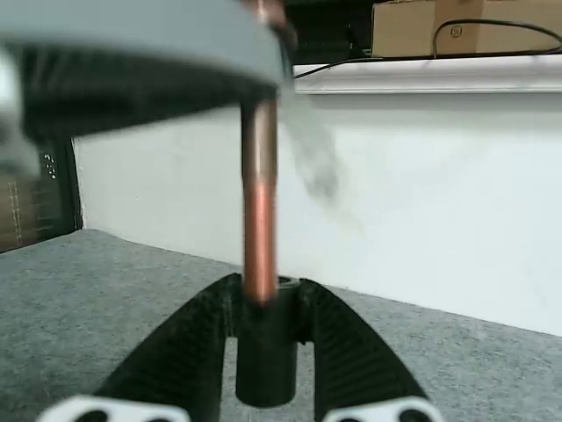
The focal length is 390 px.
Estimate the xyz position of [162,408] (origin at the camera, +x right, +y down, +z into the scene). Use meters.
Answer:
(-0.024, 0.036, 0.073)

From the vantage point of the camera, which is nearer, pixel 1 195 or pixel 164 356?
pixel 164 356

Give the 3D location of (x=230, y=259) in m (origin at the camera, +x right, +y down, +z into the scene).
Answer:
(-0.089, 0.071, 0.580)

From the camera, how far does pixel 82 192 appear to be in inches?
27.74

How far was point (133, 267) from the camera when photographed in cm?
56.7

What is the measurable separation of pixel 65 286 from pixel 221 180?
0.240 metres

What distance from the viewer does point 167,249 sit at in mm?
637

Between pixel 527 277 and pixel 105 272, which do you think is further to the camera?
pixel 105 272

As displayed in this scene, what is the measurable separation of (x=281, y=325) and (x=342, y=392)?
0.116 ft

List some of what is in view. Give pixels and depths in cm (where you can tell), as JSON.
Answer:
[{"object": "black sleeve", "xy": [264, 360], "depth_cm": 11.5}, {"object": "bolt shank", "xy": [259, 212]}]

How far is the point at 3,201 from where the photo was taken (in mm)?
630

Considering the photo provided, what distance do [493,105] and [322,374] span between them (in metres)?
0.375

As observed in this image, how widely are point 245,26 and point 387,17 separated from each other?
34.9 cm

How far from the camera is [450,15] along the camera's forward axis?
0.359m

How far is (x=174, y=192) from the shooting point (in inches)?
23.73

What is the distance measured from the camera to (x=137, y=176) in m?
0.632

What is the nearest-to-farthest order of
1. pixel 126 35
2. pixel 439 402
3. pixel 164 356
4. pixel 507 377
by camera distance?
pixel 126 35 → pixel 164 356 → pixel 439 402 → pixel 507 377

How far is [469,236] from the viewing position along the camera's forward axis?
420 mm
